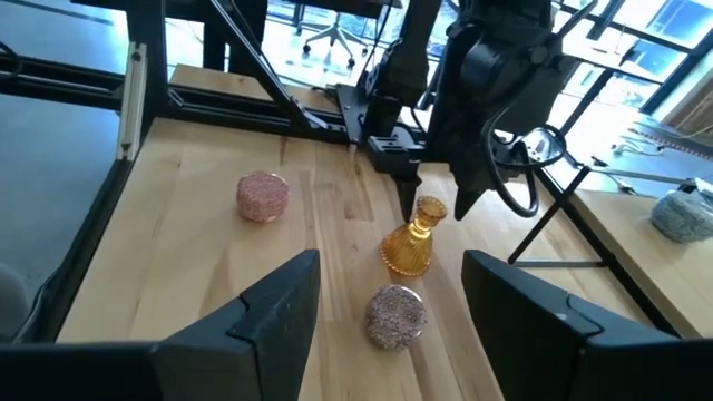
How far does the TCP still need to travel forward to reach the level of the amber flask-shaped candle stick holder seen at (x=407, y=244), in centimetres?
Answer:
31 cm
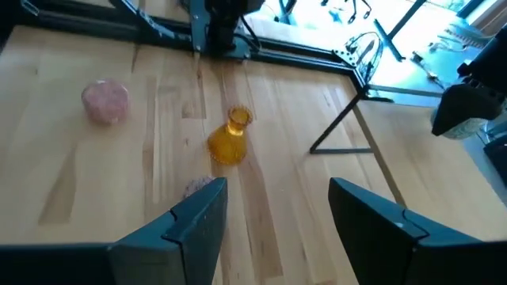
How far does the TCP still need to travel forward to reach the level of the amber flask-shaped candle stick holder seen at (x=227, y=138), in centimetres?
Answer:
29 cm
